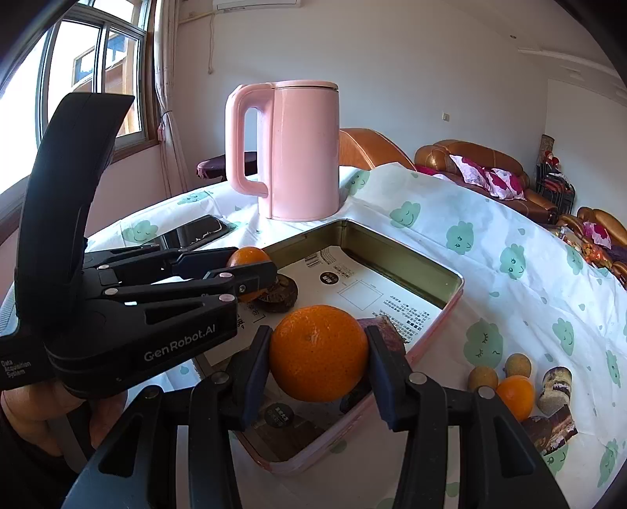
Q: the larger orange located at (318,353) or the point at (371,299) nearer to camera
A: Of the point at (371,299) and the larger orange located at (318,353), the one nearer the lens is the larger orange located at (318,353).
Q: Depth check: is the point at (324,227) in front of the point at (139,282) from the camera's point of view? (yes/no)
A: no
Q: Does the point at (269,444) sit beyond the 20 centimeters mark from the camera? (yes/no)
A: no
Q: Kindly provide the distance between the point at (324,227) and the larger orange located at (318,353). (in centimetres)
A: The direct distance between the point at (324,227) and the larger orange located at (318,353) works out to 17.3 centimeters.
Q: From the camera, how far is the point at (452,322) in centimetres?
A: From the look of it, the point at (452,322) is 19.6 centimeters from the camera.
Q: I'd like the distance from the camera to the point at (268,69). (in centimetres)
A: The distance between the camera and the point at (268,69) comes out to 159.5 centimeters.
